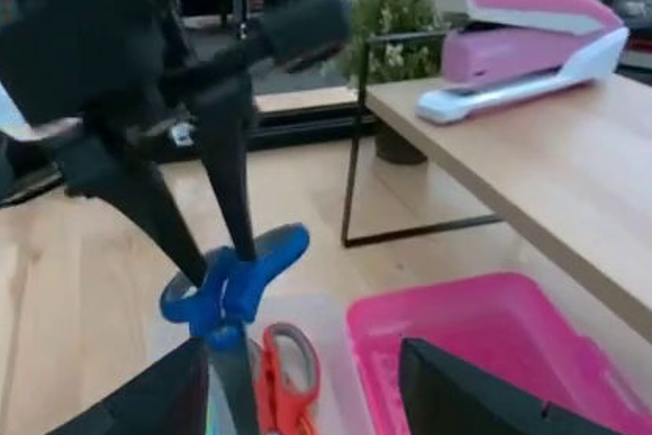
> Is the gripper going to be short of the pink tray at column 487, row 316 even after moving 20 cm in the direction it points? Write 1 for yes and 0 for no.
1
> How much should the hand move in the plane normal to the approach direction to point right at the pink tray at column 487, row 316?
16.0 cm right, then 10.7 cm down
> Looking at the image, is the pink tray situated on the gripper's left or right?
right
